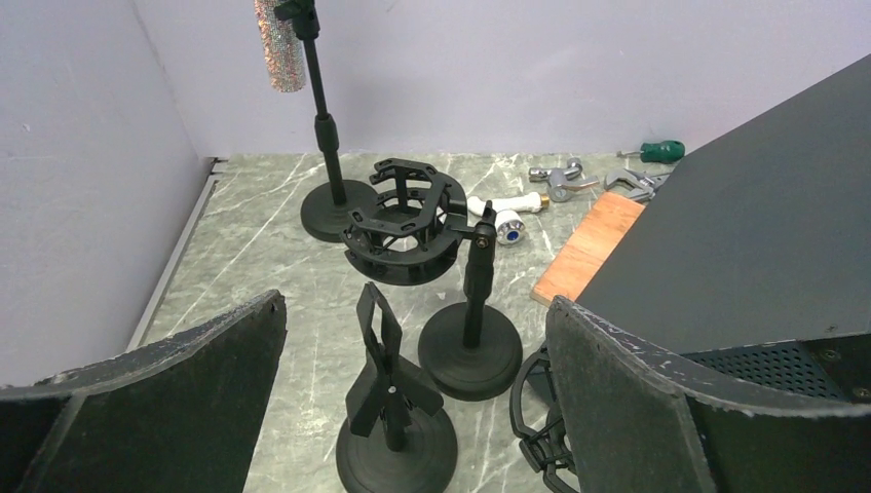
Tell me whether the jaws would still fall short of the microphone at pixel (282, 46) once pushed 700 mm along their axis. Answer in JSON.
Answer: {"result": false}
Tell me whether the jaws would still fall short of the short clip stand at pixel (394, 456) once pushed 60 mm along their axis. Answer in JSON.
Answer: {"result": false}
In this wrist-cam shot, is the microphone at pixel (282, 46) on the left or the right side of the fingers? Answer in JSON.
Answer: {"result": "left"}
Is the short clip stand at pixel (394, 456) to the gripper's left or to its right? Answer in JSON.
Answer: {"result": "left"}
